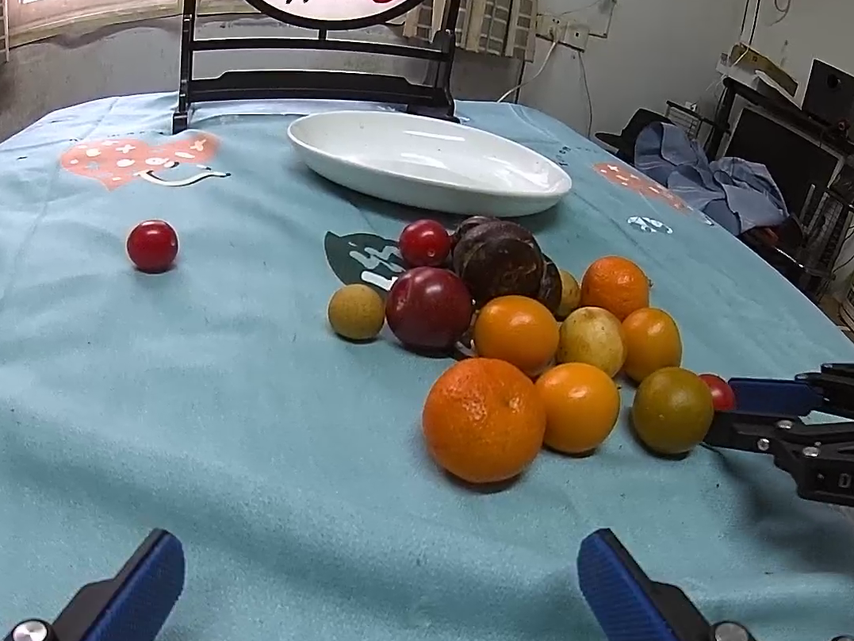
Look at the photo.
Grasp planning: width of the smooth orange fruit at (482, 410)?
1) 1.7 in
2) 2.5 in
1
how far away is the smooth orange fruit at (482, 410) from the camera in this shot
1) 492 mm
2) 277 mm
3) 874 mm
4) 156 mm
4
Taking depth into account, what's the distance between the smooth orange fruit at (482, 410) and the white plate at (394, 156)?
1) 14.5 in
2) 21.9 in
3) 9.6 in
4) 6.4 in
1
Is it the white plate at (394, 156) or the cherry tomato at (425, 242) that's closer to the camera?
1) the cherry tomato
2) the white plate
1
